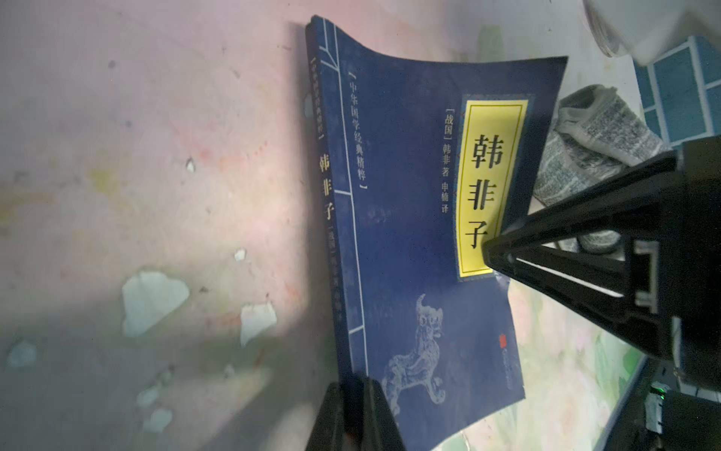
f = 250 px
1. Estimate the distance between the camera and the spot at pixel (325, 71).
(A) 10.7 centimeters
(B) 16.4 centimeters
A
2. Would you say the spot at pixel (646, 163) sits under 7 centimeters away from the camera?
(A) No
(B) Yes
A
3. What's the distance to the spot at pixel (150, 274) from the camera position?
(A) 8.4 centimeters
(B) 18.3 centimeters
A
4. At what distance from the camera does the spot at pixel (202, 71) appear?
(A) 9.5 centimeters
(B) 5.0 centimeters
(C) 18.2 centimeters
A
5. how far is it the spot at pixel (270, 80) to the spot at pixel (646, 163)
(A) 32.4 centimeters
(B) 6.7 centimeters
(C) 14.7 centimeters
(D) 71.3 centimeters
C
